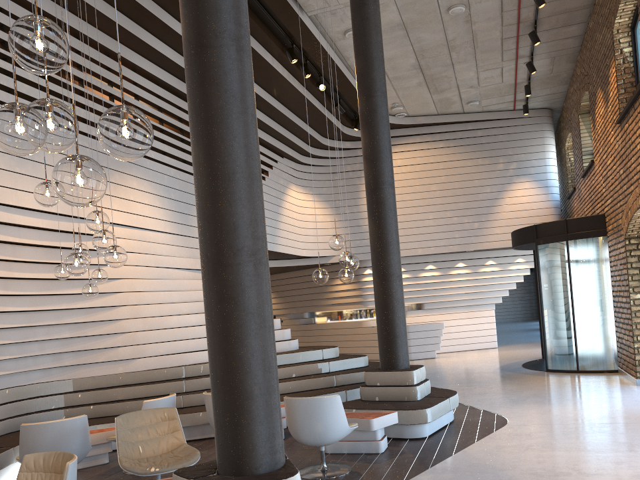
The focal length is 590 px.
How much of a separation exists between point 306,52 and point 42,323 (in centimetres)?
653

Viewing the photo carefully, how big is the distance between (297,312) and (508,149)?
7.52 m

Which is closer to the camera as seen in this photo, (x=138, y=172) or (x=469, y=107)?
(x=138, y=172)

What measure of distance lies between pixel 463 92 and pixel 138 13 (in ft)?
26.2

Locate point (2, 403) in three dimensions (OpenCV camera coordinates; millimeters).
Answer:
(-3727, 1917, 6691)

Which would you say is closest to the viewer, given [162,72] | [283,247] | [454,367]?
[162,72]

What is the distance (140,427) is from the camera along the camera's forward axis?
5.10 meters

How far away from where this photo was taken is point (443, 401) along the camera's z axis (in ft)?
22.0

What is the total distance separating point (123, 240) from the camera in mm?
7876

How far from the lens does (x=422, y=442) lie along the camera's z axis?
20.3 feet

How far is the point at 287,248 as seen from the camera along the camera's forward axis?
13.7 meters

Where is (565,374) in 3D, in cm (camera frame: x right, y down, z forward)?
(439, 240, 1025)

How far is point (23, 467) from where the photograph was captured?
144 inches

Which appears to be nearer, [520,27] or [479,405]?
[479,405]

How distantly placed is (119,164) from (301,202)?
7.32 m

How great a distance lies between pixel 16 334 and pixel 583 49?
10.8m

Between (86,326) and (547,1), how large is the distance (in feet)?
28.2

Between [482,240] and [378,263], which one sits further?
[482,240]

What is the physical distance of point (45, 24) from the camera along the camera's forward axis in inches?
70.9

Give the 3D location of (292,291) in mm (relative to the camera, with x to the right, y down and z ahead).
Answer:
(-838, 1560, 17756)

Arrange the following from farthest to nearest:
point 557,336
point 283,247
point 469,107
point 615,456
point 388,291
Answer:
point 469,107
point 283,247
point 557,336
point 388,291
point 615,456

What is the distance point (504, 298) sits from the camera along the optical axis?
101 feet

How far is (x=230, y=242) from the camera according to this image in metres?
3.09
